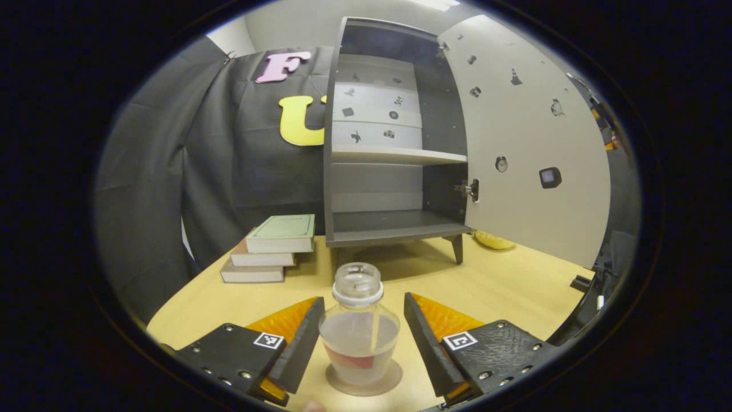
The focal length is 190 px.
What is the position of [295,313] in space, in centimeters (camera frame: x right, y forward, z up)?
(-5.1, 10.8, -8.8)

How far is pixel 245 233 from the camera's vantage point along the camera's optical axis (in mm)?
731

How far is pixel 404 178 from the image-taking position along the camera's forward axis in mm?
688

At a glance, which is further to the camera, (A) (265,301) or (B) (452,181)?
(B) (452,181)

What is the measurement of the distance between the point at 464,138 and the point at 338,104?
478 mm

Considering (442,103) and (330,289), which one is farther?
(442,103)

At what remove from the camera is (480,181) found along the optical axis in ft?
1.306

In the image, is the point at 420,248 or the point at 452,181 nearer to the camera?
the point at 452,181

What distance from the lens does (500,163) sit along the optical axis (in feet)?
1.050

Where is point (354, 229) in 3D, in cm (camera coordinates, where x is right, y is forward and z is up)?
(-2.5, 45.2, -5.9)

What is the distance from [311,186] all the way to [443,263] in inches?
24.88

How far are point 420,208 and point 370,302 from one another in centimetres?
66.2

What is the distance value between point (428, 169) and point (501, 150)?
357 millimetres

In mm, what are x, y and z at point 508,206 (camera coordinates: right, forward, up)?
(317, 312, 6)

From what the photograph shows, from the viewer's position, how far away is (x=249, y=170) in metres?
0.695

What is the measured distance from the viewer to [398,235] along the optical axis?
1.337 ft

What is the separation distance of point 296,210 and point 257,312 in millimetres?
572

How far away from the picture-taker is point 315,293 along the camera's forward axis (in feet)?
1.193

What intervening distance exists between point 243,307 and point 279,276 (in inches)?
5.46

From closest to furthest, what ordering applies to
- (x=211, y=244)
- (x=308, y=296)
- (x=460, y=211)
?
1. (x=308, y=296)
2. (x=460, y=211)
3. (x=211, y=244)

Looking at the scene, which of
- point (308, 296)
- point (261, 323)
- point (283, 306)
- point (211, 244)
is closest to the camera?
point (261, 323)

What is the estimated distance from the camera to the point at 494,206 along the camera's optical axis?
35.4 cm

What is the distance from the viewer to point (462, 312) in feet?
0.930
